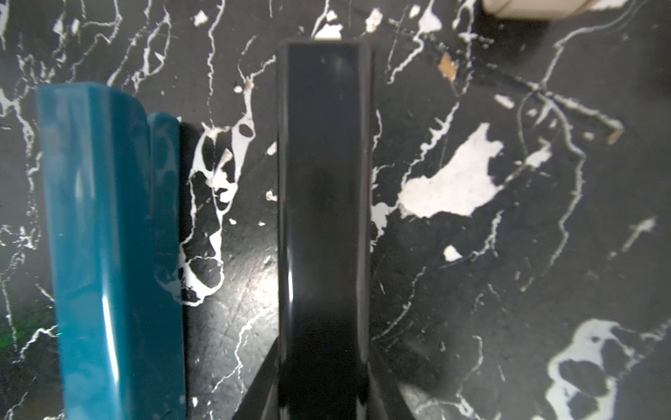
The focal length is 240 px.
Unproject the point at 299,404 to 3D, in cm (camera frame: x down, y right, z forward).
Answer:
(5.3, -0.8, 6.9)

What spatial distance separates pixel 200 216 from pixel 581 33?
0.524ft

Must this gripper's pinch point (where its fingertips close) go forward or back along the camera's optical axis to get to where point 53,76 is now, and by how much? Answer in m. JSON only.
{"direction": "forward", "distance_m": 0.019}

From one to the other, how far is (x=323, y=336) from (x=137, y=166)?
0.082m

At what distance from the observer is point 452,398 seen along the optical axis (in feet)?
0.305

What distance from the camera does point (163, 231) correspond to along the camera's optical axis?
9.5 centimetres

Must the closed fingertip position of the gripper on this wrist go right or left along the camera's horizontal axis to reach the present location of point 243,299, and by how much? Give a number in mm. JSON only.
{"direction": "left", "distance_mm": 38}

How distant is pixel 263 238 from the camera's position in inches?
4.01

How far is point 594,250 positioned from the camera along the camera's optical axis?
0.084m

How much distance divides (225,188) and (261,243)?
0.027 metres

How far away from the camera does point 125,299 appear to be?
7.9 cm

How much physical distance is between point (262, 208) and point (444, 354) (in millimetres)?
92

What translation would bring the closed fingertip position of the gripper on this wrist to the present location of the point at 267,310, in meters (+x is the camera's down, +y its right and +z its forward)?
(-0.011, -0.026, 0.008)

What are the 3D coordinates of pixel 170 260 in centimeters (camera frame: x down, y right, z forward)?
(1.9, -6.6, 9.9)

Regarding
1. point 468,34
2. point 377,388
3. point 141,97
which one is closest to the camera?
point 377,388

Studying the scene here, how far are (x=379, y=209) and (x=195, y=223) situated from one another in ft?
0.267

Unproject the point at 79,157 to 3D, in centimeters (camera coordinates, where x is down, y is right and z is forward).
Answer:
(-1.6, -7.6, 7.2)

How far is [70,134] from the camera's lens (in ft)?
0.234

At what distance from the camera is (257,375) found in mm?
72

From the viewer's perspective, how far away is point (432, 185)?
0.091 metres

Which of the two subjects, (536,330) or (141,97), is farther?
(141,97)

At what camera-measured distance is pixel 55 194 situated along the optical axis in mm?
74

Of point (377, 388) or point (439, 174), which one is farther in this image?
point (439, 174)

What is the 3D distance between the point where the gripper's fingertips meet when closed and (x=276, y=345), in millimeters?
22

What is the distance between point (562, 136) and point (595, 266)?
0.147ft

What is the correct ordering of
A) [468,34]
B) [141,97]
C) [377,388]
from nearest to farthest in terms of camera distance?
[377,388] < [468,34] < [141,97]
